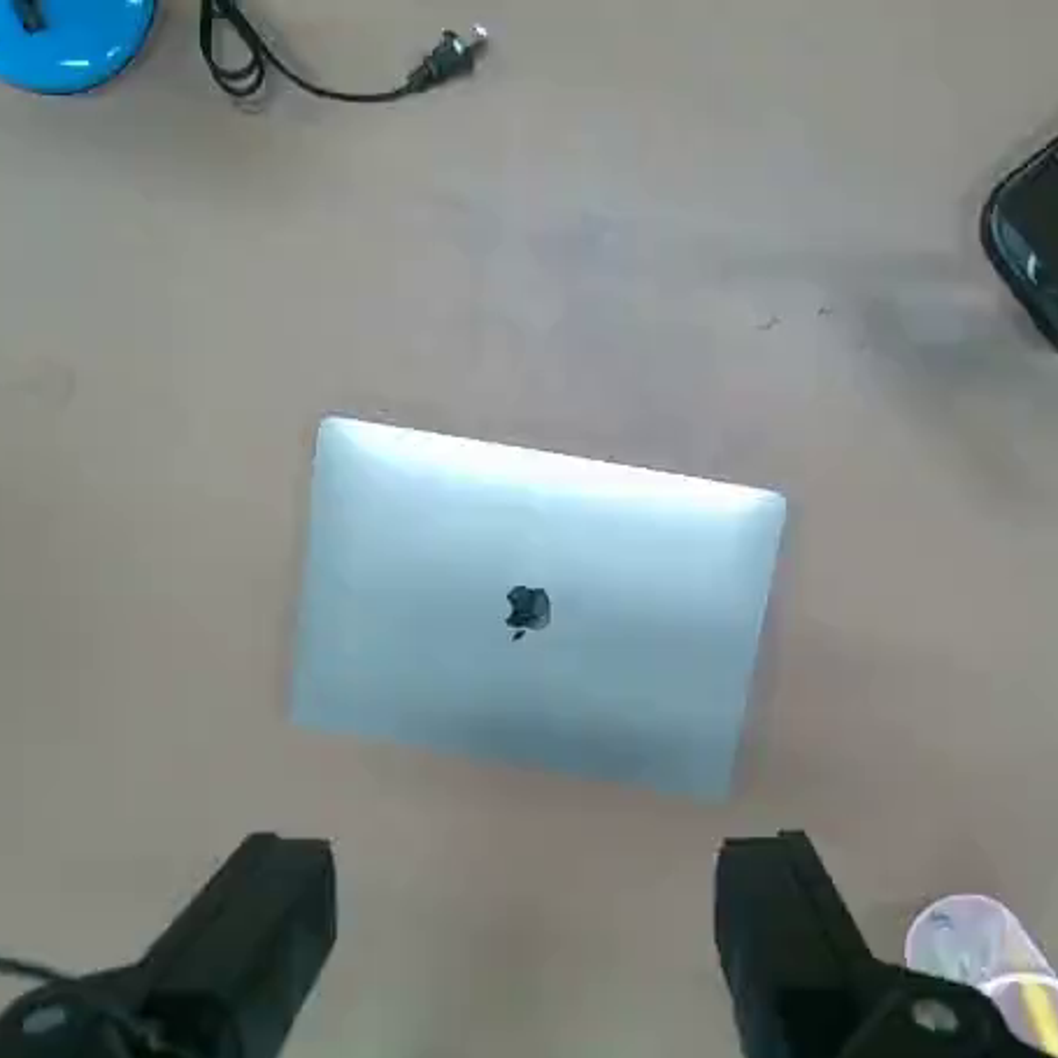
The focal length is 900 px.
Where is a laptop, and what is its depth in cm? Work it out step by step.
Location: (512, 605)
Endpoints: (305, 568), (756, 649)
Size in the image = sqrt((756 - 305)^2 + (649 - 568)^2) = 458 px
Real size ≈ 30.3 cm
Distance = focal length * real size / size in the image = 900 * 30.3 / 458 = 59.5 cm
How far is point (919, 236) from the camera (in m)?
0.550
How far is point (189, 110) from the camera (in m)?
0.559
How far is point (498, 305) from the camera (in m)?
0.569
